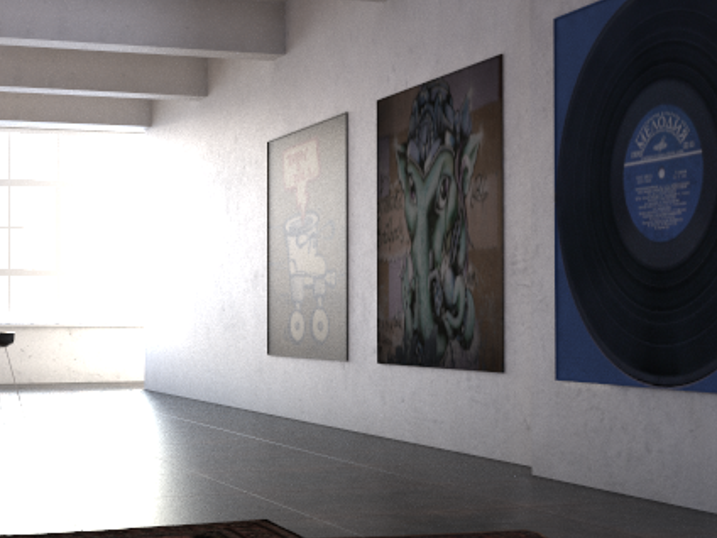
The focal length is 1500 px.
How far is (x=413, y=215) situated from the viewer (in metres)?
11.4

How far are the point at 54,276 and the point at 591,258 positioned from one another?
15.1 meters

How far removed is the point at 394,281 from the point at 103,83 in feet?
20.5

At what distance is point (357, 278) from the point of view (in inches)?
491

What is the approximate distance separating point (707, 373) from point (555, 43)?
2424 mm

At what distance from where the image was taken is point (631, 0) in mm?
7979

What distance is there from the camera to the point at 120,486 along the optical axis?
333 inches

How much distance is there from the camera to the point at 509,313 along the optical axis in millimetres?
9821

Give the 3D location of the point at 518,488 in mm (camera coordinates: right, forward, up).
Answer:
(889, 8309, -1218)

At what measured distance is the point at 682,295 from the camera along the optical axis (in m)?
7.49

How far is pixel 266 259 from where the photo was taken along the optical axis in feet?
48.9

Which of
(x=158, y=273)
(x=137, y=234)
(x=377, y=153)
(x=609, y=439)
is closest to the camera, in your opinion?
(x=609, y=439)

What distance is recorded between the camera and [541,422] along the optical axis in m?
8.90

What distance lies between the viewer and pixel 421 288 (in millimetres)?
11184

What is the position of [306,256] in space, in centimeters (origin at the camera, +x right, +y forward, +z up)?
(-47, 1369, 12)

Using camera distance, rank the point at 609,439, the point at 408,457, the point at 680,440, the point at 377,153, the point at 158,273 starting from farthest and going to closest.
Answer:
1. the point at 158,273
2. the point at 377,153
3. the point at 408,457
4. the point at 609,439
5. the point at 680,440

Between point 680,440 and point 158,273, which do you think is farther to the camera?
point 158,273

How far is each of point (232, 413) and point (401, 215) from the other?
161 inches

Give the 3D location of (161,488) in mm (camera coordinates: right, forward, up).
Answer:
(-1102, 8370, -1226)

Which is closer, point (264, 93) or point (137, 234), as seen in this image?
point (264, 93)

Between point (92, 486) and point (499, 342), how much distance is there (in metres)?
2.95

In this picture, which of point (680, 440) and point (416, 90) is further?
point (416, 90)

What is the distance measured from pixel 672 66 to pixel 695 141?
453mm
